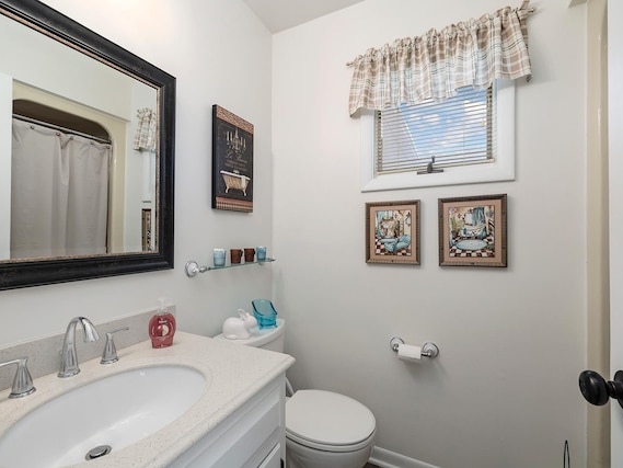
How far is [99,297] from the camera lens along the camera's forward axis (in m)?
0.94

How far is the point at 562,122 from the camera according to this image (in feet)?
4.31

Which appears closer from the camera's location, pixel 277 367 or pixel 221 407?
pixel 221 407

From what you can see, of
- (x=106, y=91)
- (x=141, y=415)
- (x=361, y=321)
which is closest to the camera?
(x=141, y=415)

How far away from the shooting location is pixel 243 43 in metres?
1.64

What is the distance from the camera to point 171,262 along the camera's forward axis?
1.18 meters

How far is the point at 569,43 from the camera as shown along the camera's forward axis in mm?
1301

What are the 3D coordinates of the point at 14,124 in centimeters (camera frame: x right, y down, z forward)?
(-83, -31, 76)

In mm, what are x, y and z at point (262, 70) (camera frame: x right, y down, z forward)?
(-321, -1044, 1811)

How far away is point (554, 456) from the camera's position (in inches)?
52.3

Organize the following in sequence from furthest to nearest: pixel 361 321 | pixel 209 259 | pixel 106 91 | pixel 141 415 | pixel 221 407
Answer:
pixel 361 321
pixel 209 259
pixel 106 91
pixel 141 415
pixel 221 407

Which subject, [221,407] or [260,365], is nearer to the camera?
[221,407]

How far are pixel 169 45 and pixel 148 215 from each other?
0.74 m

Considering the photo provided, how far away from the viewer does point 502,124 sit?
1.39 m

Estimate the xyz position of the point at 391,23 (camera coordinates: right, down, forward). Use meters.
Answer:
(0.44, -1.16, 1.60)

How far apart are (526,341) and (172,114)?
187cm

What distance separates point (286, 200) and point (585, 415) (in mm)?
1767

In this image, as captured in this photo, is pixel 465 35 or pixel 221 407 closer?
pixel 221 407

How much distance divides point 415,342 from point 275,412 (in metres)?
0.95

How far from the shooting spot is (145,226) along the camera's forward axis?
1.09m

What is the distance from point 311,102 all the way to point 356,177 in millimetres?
570

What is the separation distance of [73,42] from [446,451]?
233 centimetres

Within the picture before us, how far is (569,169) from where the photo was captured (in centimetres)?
131
